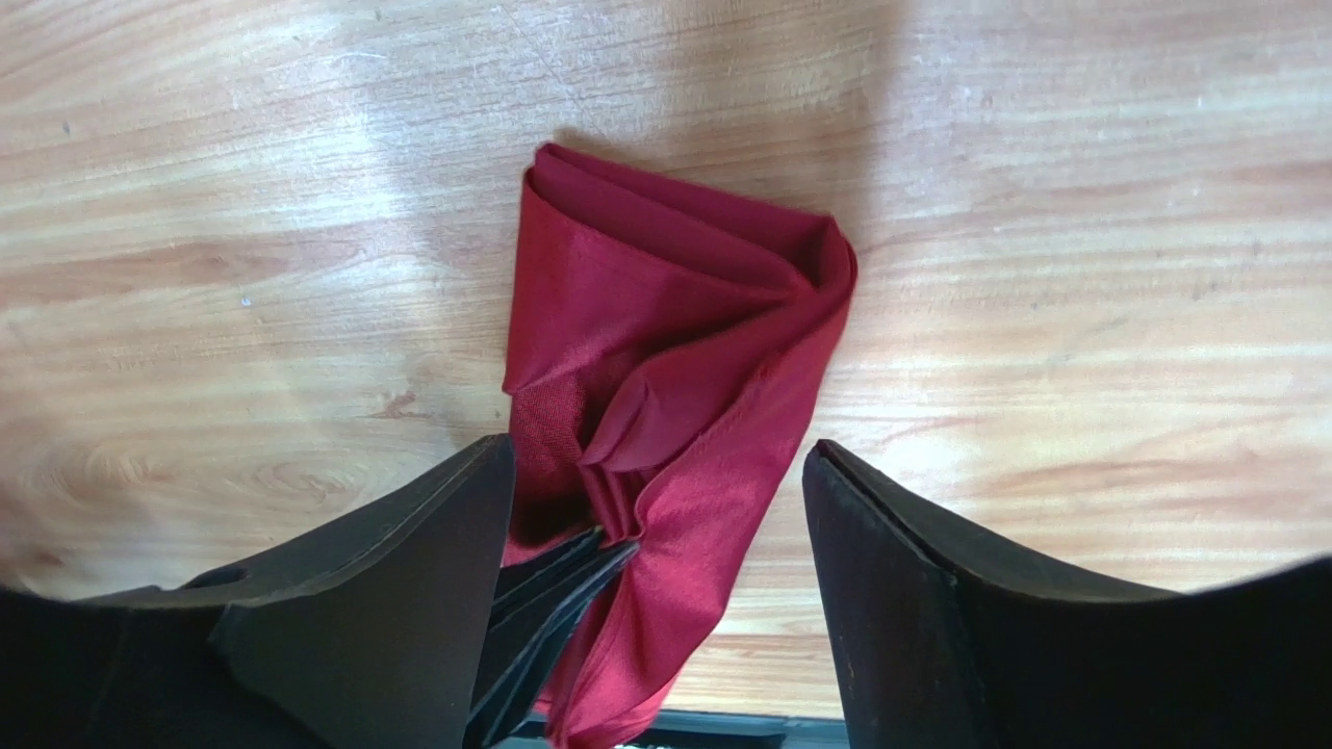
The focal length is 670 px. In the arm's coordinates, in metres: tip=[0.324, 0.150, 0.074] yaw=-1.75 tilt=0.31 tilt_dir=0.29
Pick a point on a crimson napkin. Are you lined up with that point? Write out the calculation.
Crimson napkin: at (687, 282)
Spot straight below the gripper: (680, 338)
Offset right in the picture ~ 0.001 m
Offset up in the picture ~ 0.016 m
Picture right, in the arm's axes = (cos(yaw), sin(yaw)) = (cos(-1.75), sin(-1.75)) = (-0.178, -0.984)
Picture up, in the arm's axes = (-sin(yaw), cos(yaw)) = (0.984, -0.178)
Move = offset right * picture right + offset up * picture up = 0.001 * (-0.178, -0.984) + 0.016 * (0.984, -0.178) = (0.016, -0.004) m
New position = tip + move = (0.324, 0.150) + (0.016, -0.004) = (0.340, 0.146) m
Length of the move = sqrt(0.016**2 + (-0.004)**2) = 0.016 m
Lined up (within 0.02 m)? 0.016 < 0.02, so yes
